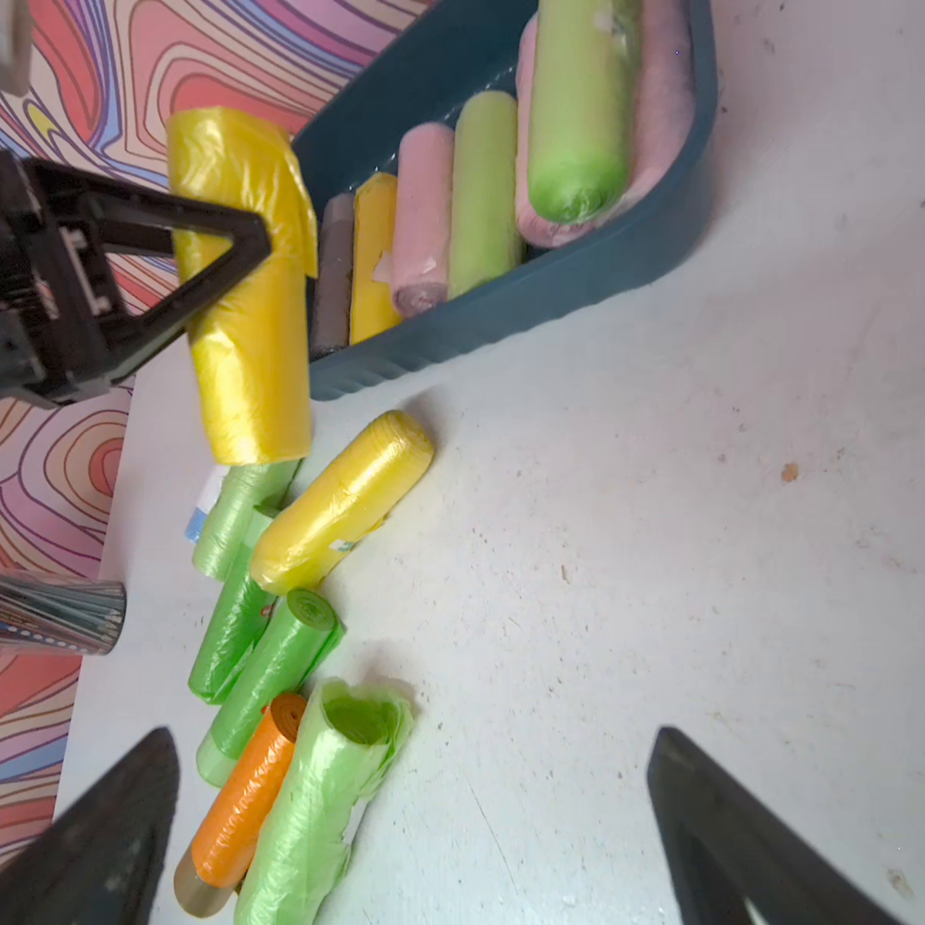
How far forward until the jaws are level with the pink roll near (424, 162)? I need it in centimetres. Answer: 35.9 centimetres more.
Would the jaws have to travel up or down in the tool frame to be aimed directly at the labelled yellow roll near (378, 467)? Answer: To aim directly at the labelled yellow roll near (378, 467), the end effector must shift, in its own frame, down.
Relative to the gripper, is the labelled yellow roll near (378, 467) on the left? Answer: yes
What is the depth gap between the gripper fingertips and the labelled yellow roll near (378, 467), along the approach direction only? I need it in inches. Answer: The labelled yellow roll near (378, 467) is 9.5 inches ahead.
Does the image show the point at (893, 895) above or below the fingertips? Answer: The point at (893, 895) appears below the fingertips in the image.
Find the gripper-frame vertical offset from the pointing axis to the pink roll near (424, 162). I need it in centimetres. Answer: The TCP, moving up or down in the tool frame to center on the pink roll near (424, 162), needs to go 10.1 centimetres up.
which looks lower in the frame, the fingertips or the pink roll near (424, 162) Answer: The fingertips are lower in the frame.
